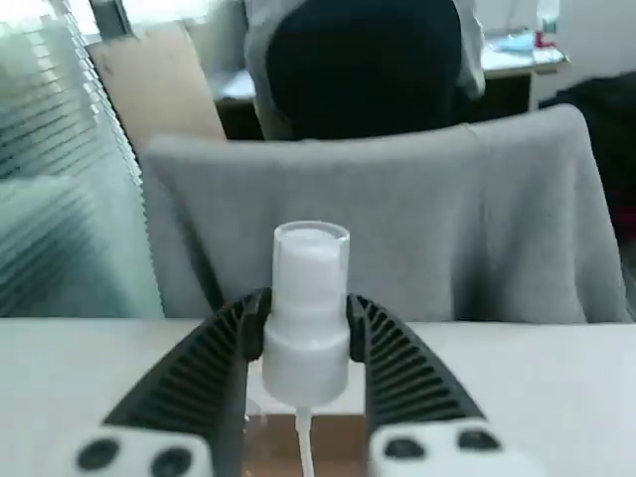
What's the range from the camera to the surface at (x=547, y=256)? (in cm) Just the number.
47.0
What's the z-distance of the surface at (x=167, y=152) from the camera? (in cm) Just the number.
50.7
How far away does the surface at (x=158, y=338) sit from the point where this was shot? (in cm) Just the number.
55.7
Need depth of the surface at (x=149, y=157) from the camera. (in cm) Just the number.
51.7
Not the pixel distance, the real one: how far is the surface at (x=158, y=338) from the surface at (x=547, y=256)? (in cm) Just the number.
45.9
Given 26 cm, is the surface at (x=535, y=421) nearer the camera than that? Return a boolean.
false
